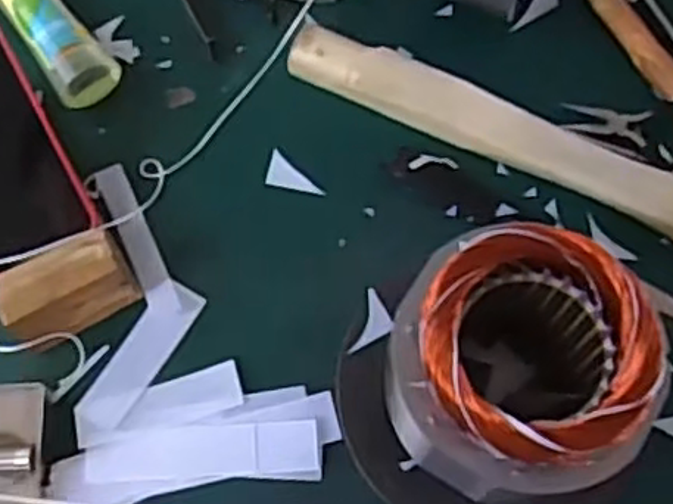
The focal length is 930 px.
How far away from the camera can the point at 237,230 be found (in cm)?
66.4

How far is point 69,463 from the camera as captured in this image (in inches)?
23.47

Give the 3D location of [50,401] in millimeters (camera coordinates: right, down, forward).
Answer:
(-190, 99, 619)

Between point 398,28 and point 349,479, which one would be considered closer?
point 349,479

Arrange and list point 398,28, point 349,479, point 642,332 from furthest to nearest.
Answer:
point 398,28 > point 349,479 > point 642,332

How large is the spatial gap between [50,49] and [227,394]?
0.291 meters

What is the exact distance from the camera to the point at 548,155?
65.7 centimetres

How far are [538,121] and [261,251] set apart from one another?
0.707 ft

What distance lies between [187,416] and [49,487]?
0.315 feet

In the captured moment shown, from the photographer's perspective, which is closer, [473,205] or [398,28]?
[473,205]

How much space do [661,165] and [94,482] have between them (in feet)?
1.461

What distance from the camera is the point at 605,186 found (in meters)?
0.647

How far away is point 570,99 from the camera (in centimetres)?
69.3

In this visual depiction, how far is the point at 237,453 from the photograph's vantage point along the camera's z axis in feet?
1.981

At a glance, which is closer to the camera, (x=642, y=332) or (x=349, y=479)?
(x=642, y=332)

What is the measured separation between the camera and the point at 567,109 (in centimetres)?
68.3

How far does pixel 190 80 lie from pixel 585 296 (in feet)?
1.132

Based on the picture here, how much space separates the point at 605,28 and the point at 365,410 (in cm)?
34.4

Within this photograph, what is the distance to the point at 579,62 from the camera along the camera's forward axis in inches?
27.62

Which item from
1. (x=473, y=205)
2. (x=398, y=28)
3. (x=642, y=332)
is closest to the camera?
(x=642, y=332)

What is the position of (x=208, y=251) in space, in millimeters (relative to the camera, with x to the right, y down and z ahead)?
(-91, -1, 659)

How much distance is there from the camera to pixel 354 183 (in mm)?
671

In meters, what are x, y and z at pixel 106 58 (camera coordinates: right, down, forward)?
(-0.169, -0.143, 0.681)
